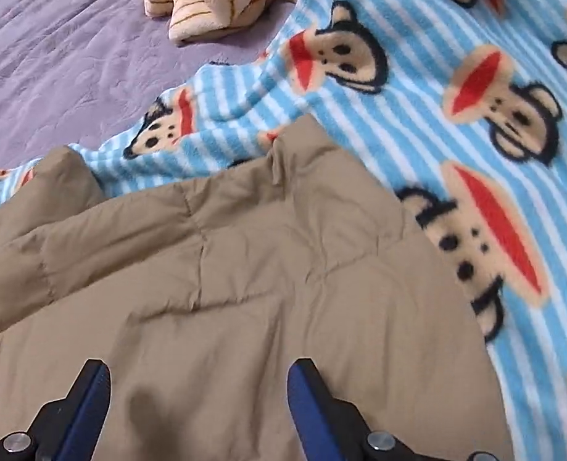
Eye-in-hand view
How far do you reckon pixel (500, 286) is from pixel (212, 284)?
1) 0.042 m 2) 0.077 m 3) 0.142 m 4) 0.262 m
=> 3
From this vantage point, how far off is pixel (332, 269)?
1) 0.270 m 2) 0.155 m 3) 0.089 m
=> 2
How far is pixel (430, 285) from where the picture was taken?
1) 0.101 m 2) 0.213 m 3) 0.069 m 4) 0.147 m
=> 4
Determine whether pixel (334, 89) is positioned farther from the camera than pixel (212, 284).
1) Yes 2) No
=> 1
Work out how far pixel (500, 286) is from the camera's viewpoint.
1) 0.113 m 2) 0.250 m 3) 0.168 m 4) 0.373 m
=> 3
